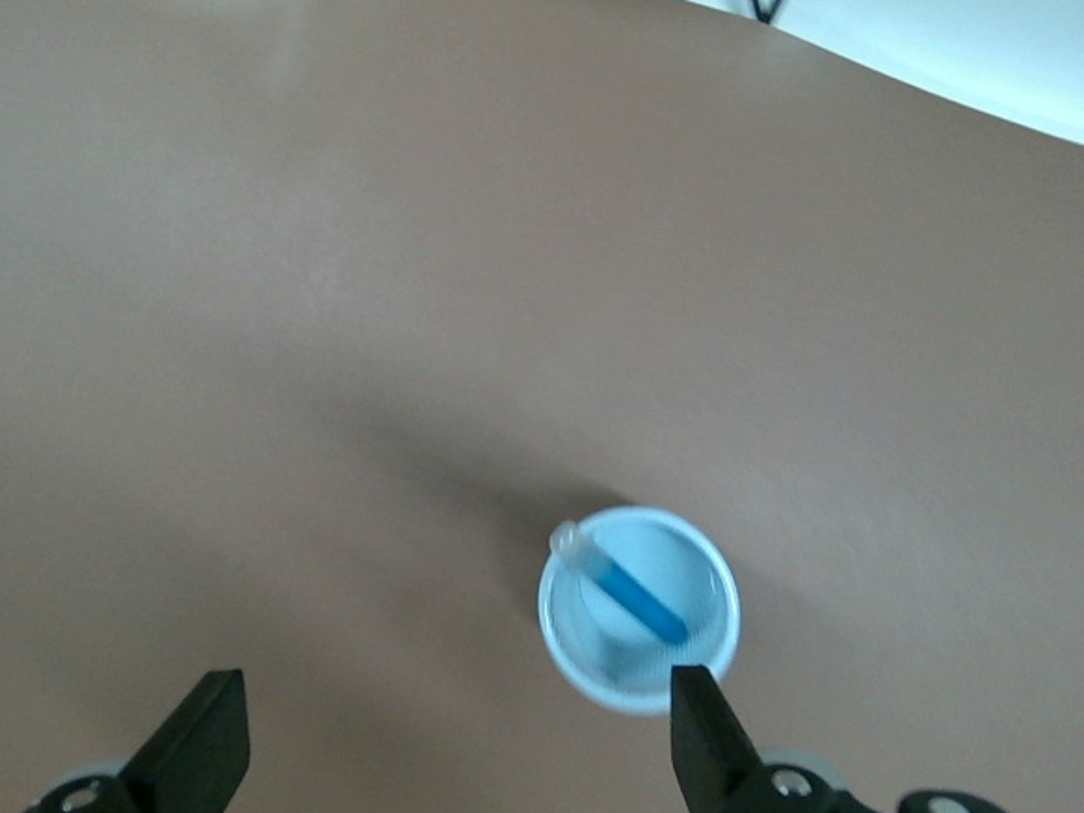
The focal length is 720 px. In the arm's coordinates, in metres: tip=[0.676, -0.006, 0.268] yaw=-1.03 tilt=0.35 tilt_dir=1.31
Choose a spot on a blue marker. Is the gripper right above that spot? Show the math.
Blue marker: pixel (633, 596)
Spot straight below the gripper: (599, 576)
Offset right in the image ≈ 0.024 m
Offset up in the image ≈ -0.005 m
Image right, in the arm's axes = (cos(yaw), sin(yaw)) = (cos(-1.03), sin(-1.03)) = (0.515, -0.857)
Image up, in the arm's axes = (-sin(yaw), cos(yaw)) = (0.857, 0.515)
Move = offset right × image right + offset up × image up = 0.024 × (0.515, -0.857) + (-0.005) × (0.857, 0.515) = (0.008, -0.023) m
New position = tip + move = (0.676, -0.006) + (0.008, -0.023) = (0.684, -0.029) m
Distance to move = √(0.008² + (-0.023)²) = 0.024 m
Lined up (within 0.02 m)? 0.024 ≥ 0.02, so no
